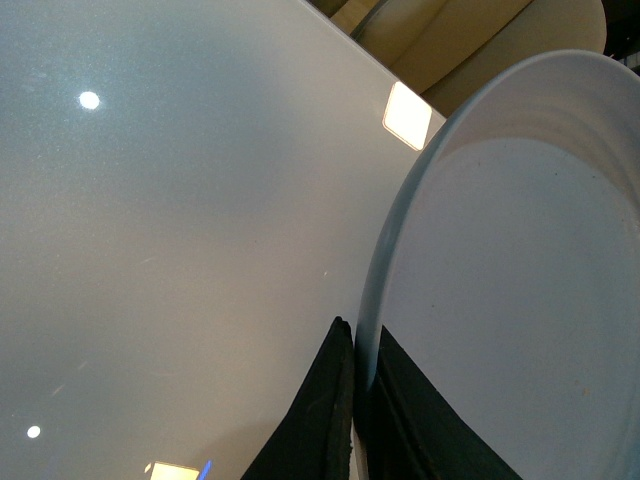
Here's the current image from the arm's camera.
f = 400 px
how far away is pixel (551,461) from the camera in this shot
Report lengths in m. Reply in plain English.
Pixel (551,461) has a depth from the camera of 0.16 metres.
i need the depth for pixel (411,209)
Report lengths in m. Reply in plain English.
Looking through the camera, pixel (411,209) is about 0.09 metres away.
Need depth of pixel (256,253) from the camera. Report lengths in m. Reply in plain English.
The image puts pixel (256,253) at a depth of 0.42 metres.
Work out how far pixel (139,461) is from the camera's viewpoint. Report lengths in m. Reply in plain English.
Measured from the camera, pixel (139,461) is 0.33 metres away.
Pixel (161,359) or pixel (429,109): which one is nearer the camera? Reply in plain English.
Looking at pixel (161,359) and pixel (429,109), the camera sits closer to pixel (161,359).
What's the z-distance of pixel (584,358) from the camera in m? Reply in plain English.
The depth at pixel (584,358) is 0.17 metres.
